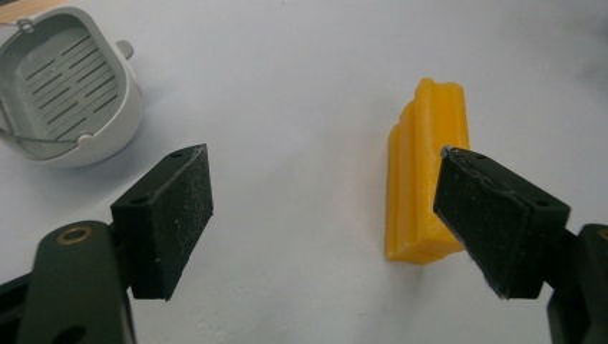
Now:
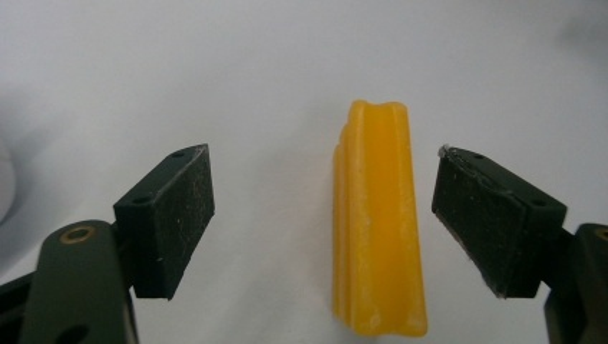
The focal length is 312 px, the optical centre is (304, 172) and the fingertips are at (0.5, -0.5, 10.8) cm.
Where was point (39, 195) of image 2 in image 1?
[147, 136]
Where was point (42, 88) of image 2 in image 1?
[158, 57]
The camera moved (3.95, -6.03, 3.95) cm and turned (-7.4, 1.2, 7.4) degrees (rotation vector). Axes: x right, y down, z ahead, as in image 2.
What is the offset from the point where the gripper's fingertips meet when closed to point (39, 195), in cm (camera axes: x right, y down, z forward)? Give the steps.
In image 1: (147, 136)
Lens distortion: small
Corrected for the turn = (147, 136) rotated by (7.4, -1.2, -7.4) degrees = (129, 116)
Parallax in x = 129 - 39 = 90 px
Pixels from centre = 129 - 304 = -175 px
Depth = (focal length * move right - pixels from centre * move ahead) / parallax = (312 * 3.95 - (-175) * 3.95) / 90 = (1232.4 - (-691.25)) / 90 = 1923.65 / 90 = 21.4 cm
Right of the camera: about -18.4 cm
Down from the camera: about 1.6 cm
Offset = (right, down, depth) - fingertips = (-18.4, 1.6, 21.4) - (0.5, -0.5, 10.8) = (-18.9, 2.1, 10.6) cm
Would closing now pinch that exact spot? no
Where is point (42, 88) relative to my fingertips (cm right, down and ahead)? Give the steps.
In image 1: (158, 57)
Lens distortion: small
Corrected for the turn = (158, 57) rotated by (7.4, -1.2, -7.4) degrees = (124, 29)
Parallax in x = 124 - 42 = 82 px
Pixels from centre = 124 - 304 = -180 px
Depth = (focal length * move right - pixels from centre * move ahead) / parallax = (312 * 3.95 - (-180) * 3.95) / 82 = (1232.4 - (-711)) / 82 = 1943.4 / 82 = 23.7 cm
Right of the camera: about -20.1 cm
Down from the camera: about -6.5 cm
Offset = (right, down, depth) - fingertips = (-20.1, -6.5, 23.7) - (0.5, -0.5, 10.8) = (-20.6, -6.0, 12.9) cm
Would closing now pinch that exact spot? no
